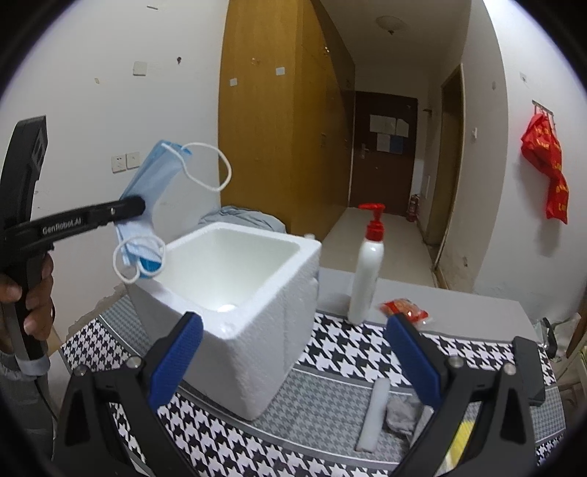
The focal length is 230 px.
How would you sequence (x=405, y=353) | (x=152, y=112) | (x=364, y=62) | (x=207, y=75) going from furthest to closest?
(x=364, y=62)
(x=207, y=75)
(x=152, y=112)
(x=405, y=353)

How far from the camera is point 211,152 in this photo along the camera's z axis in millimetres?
1416

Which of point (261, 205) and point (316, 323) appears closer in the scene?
point (316, 323)

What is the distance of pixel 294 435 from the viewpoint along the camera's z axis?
191mm

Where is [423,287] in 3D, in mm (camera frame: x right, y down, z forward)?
(297, 88, 450)

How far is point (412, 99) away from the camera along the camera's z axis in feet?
8.640

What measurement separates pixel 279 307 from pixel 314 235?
196.3 cm

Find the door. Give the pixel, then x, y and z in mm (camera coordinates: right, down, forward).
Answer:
[389,132], at (1540, -1889, 3046)

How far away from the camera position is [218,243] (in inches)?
12.51

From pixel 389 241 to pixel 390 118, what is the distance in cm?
208.4

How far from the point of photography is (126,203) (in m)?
0.160

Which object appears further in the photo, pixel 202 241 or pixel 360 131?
pixel 360 131

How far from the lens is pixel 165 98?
2.991 feet

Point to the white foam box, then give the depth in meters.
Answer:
[235, 312], 0.156 meters

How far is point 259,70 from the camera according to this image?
1116 millimetres

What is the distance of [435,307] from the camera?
0.386 metres

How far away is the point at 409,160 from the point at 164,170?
12.456 ft

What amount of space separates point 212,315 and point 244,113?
151.5cm

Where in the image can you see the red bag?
(549, 173)

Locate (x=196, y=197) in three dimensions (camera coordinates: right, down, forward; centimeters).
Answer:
(-66.5, -35.6, 139.7)
